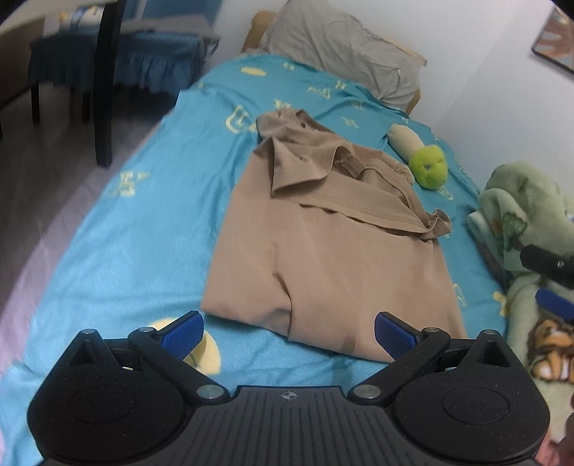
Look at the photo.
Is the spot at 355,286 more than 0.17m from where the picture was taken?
Yes
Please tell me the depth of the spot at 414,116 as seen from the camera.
1.199m
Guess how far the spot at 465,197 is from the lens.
0.694m
